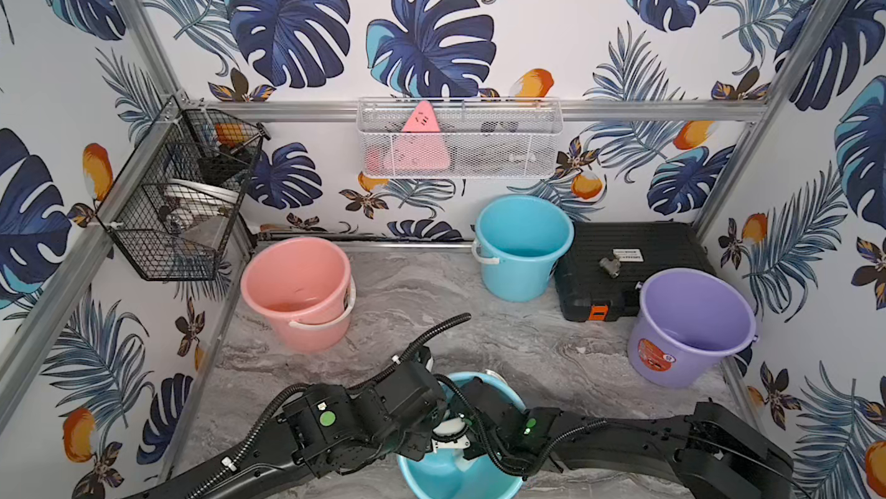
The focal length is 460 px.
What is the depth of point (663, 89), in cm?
93.3
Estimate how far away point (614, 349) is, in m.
1.05
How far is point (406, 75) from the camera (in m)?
0.91
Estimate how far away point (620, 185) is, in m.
1.12
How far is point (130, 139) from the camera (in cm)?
82.1
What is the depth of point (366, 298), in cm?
113.6
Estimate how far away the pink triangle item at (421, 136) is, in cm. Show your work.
Opposite edges: (421, 101), (421, 171)
Actual size ~ 13.7 cm
Apparent size = 171 - 101 = 70 px
Distance = focal length * actual size / apparent size = 460 * 13.7 / 70 = 90.0 cm
